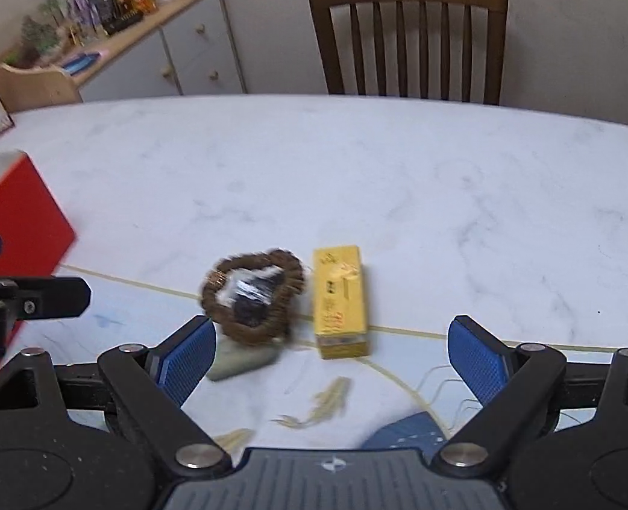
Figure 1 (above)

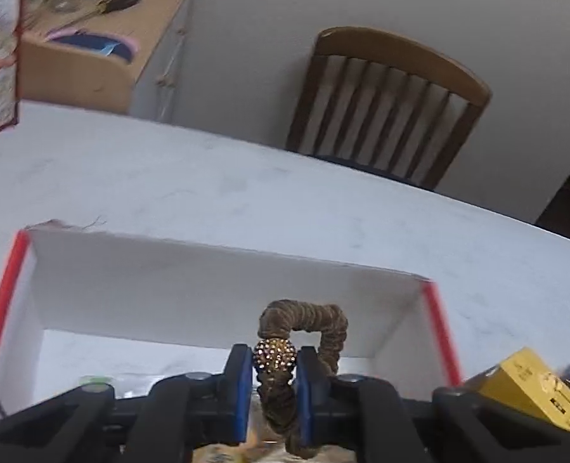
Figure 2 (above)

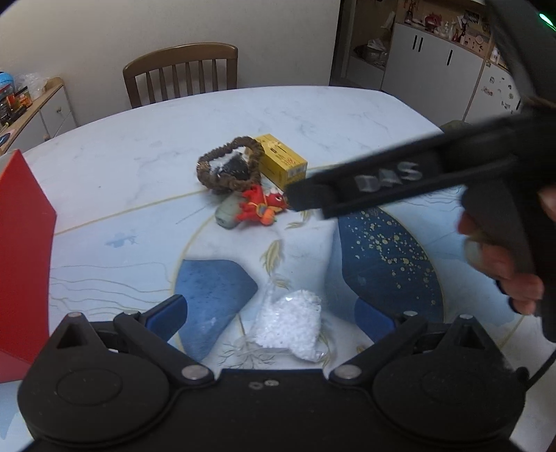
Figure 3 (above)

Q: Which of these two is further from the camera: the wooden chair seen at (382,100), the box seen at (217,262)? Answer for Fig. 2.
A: The wooden chair
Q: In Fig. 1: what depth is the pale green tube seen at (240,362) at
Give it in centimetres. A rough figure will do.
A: 28 centimeters
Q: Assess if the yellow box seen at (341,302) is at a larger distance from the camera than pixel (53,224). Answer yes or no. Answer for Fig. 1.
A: No
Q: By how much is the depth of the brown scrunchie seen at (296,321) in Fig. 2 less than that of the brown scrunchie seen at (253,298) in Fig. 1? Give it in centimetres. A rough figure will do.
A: 13 centimeters
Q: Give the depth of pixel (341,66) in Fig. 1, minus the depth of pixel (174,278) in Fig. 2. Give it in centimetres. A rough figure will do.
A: 74 centimeters
